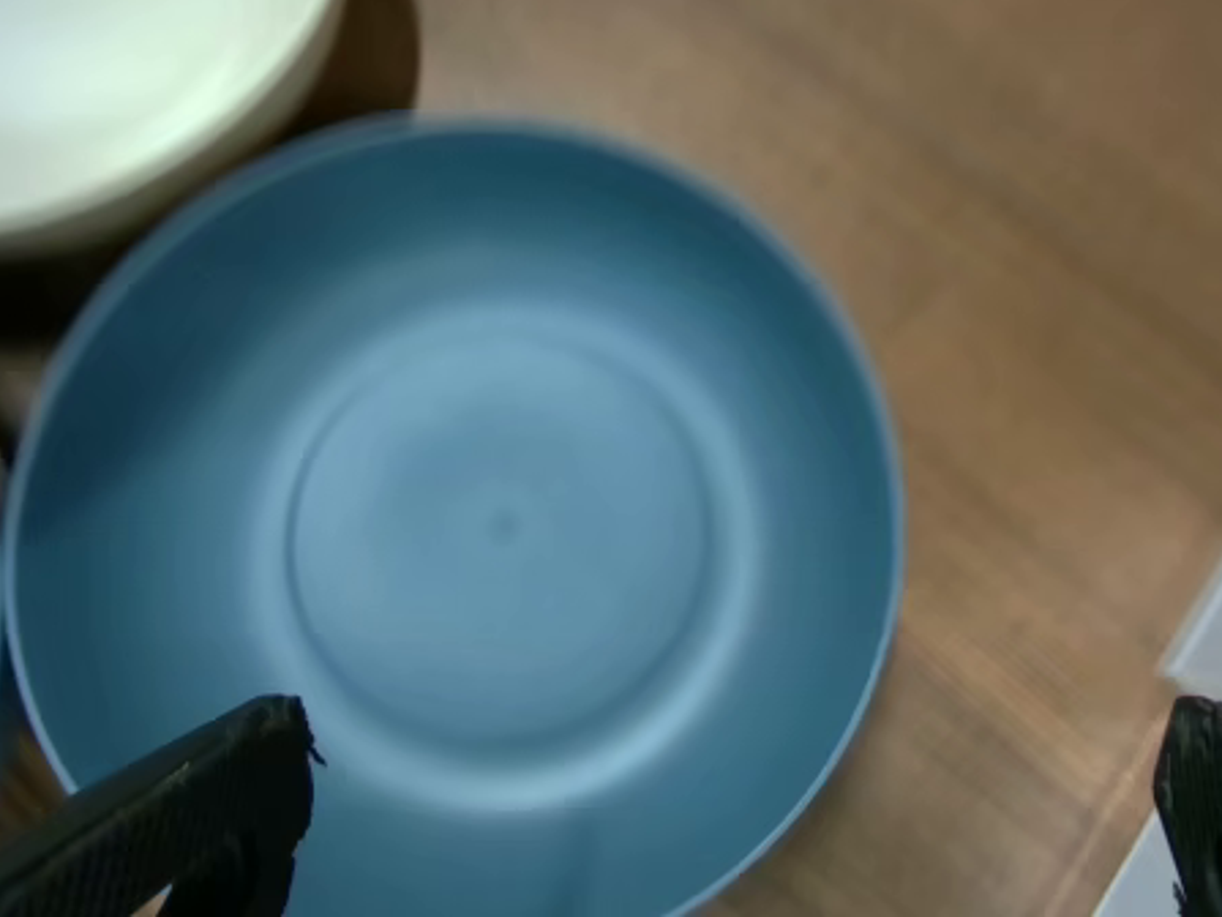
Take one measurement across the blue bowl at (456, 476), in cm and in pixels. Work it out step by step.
True span ≈ 20.8 cm
Edge pixels: (9, 518), (898, 518)
Span in pixels = 898 - 9 = 889 px
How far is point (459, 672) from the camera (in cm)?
24.1
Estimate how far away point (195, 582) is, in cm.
23.4
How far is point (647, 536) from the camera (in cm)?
25.8
